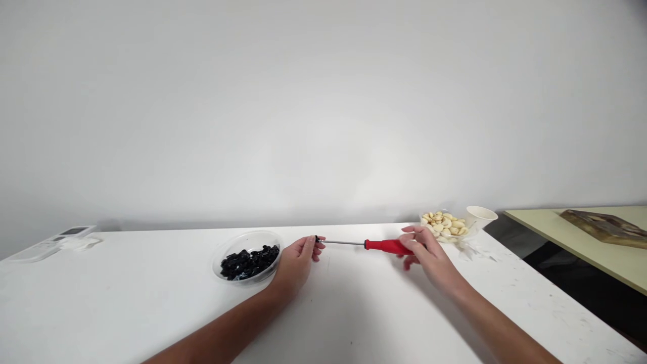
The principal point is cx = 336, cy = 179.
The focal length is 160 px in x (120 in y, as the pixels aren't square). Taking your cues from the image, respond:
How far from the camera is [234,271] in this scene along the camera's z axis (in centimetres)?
32.0

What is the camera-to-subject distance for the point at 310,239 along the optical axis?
358mm

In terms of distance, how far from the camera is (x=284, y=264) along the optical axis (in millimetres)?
302

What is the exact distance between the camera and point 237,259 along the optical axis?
1.102ft

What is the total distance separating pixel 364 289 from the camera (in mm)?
309

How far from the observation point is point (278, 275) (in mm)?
287

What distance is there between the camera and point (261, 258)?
341 millimetres

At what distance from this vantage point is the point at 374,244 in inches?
12.83

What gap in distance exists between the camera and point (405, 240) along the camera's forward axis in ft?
0.936

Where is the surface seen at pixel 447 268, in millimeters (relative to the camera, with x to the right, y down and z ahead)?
(178, 189, 255)
